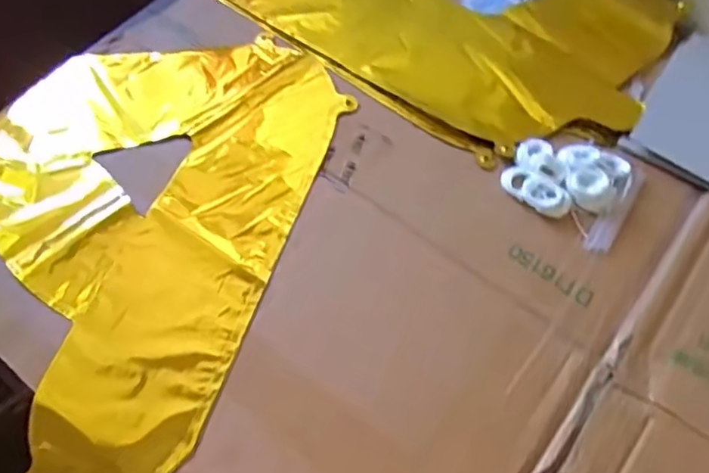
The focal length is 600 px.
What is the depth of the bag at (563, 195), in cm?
44.7
